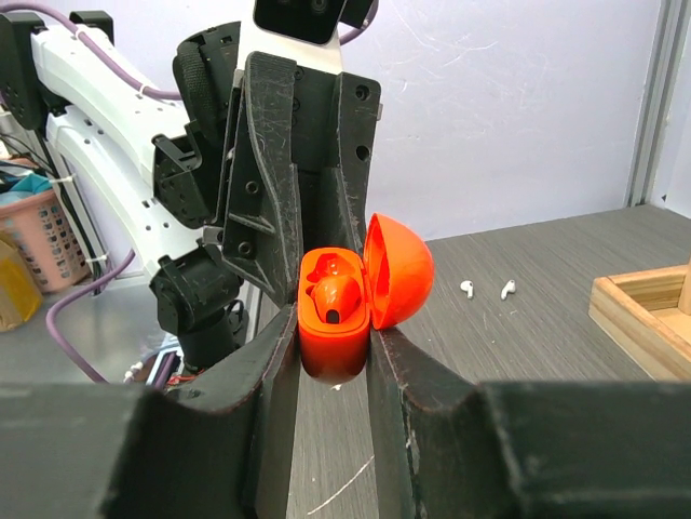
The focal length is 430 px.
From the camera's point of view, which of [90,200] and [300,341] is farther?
[90,200]

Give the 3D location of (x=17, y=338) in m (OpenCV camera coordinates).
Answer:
(-0.496, 0.115, 0.647)

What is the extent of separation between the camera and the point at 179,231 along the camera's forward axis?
446mm

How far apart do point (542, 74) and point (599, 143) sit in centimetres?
17.6

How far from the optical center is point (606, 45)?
2.238 feet

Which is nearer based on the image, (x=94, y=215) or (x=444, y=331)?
(x=444, y=331)

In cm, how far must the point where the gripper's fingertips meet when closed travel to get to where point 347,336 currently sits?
3.8

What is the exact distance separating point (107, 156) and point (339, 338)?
42.1cm

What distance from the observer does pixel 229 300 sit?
0.473 meters

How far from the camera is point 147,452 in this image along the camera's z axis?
3.8cm

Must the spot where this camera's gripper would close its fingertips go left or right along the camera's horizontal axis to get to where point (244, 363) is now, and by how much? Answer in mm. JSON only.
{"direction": "left", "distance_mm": 19}

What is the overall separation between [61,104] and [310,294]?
16.92 inches

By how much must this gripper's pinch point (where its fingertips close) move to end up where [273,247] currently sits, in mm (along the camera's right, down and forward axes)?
(-24, -25, 22)

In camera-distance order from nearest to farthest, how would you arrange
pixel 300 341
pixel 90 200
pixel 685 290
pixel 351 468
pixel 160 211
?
pixel 300 341 < pixel 351 468 < pixel 160 211 < pixel 685 290 < pixel 90 200

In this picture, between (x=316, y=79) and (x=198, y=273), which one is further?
(x=198, y=273)

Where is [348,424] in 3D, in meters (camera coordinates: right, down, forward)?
(0.008, 0.157, 0.415)

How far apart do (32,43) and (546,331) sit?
597 millimetres

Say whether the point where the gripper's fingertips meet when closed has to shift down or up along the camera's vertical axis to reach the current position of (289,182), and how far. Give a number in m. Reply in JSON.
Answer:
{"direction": "up", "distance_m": 0.052}

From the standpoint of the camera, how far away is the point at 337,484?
1.180ft

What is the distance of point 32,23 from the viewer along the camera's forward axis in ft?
1.210

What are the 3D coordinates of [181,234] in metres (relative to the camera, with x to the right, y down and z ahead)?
(-0.166, -0.032, 0.446)

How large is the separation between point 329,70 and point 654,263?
586 millimetres

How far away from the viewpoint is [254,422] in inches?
2.65

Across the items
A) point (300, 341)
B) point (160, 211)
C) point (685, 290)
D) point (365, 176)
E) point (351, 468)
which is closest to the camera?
point (300, 341)

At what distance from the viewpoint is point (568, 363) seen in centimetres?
44.5

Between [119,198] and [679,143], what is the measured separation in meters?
0.862

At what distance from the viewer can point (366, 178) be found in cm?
19.6
